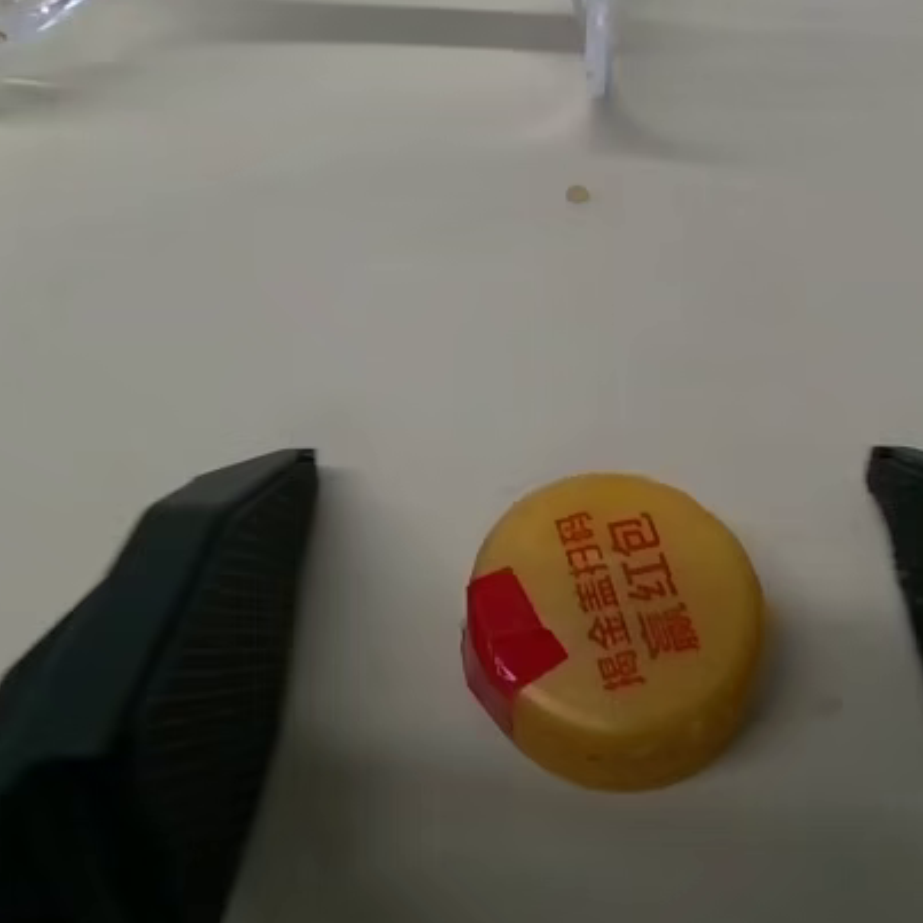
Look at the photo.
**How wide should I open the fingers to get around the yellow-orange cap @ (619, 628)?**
Approximately 2.9 centimeters.

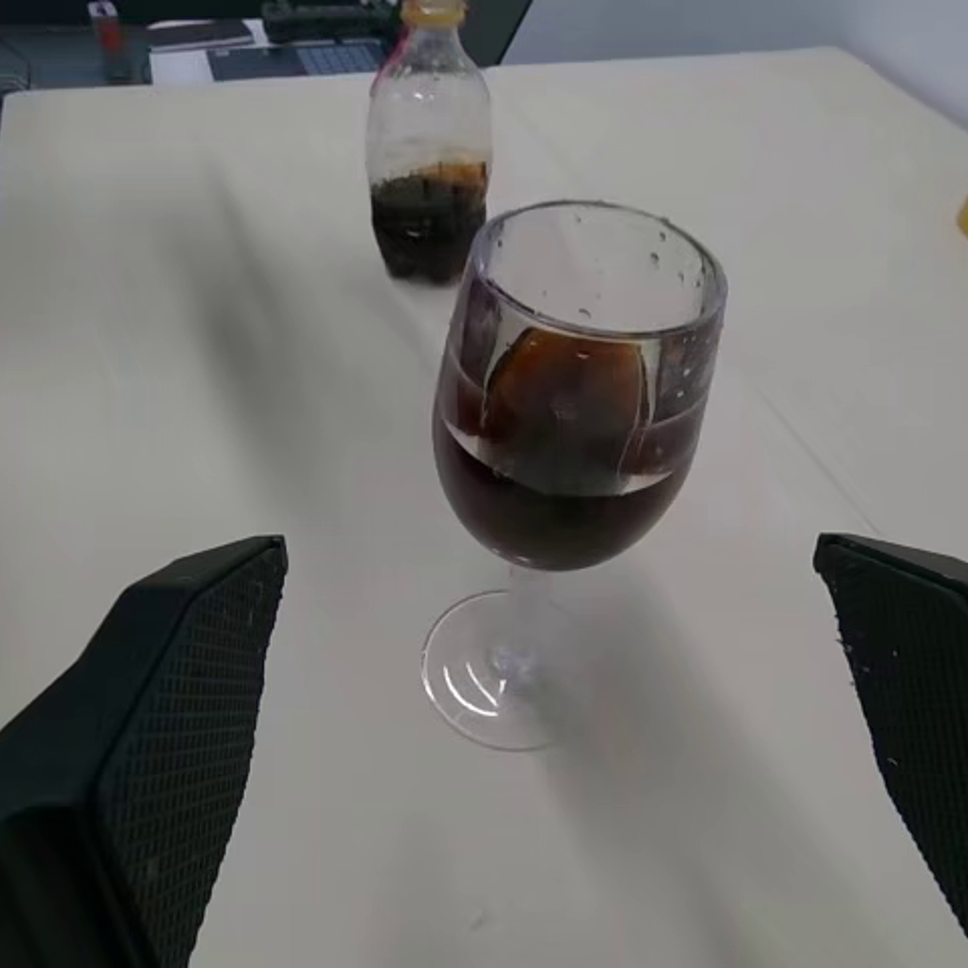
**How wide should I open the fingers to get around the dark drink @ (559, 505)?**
Approximately 6.3 centimeters.

